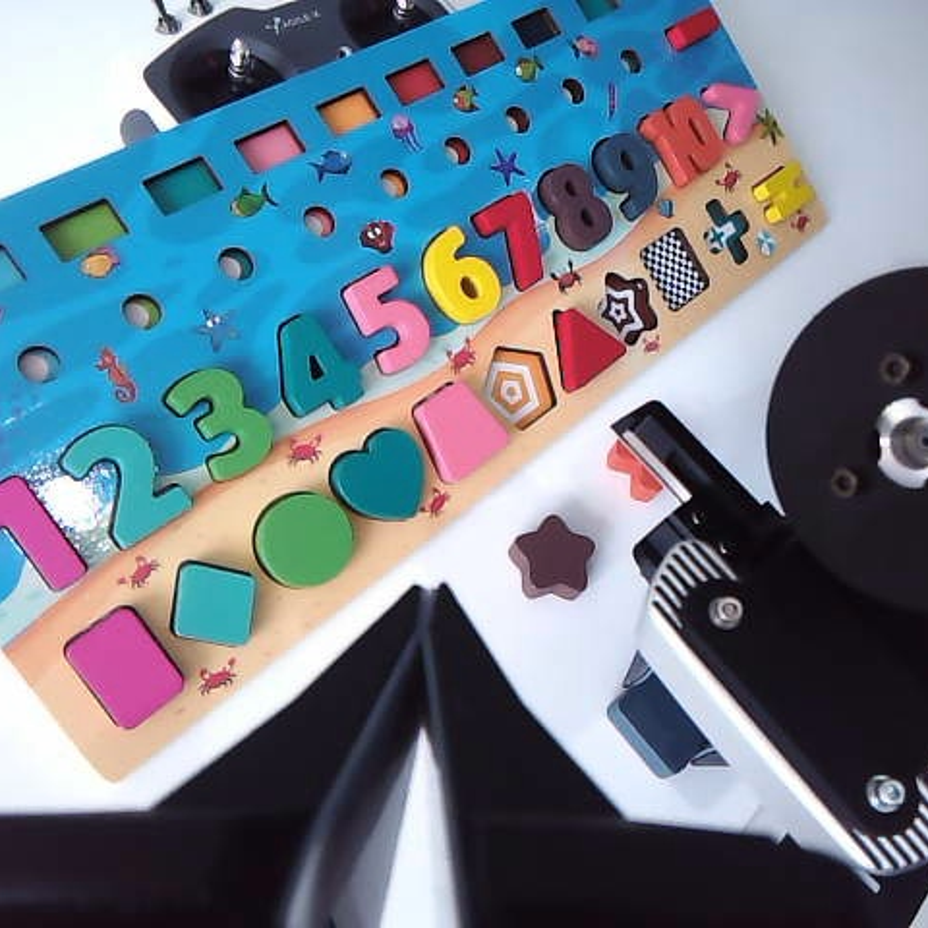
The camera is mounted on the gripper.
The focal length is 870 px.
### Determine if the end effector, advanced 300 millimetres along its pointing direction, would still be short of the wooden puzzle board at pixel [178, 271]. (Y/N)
N.

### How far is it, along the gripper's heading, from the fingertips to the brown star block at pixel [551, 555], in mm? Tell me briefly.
184 millimetres ahead.

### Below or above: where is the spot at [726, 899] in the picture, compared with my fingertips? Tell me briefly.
The spot at [726, 899] appears below the fingertips in the picture.

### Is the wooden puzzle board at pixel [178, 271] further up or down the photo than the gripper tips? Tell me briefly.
The wooden puzzle board at pixel [178, 271] is further up in the photo.

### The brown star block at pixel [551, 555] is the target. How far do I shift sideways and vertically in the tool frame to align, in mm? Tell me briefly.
It's 29 millimetres right and 109 millimetres down.

